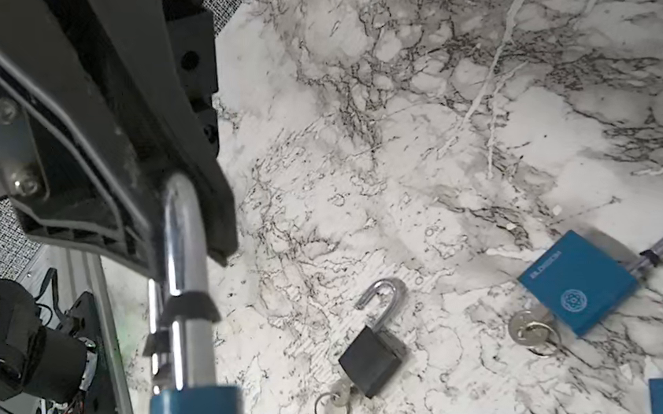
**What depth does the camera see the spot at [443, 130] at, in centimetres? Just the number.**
38.7

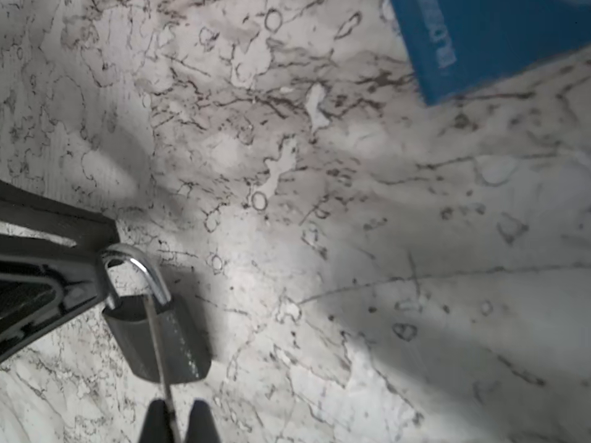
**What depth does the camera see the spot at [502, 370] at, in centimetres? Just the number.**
10.6

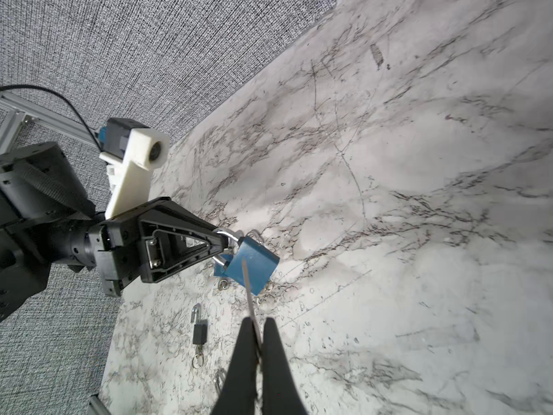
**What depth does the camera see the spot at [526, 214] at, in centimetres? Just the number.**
18.6

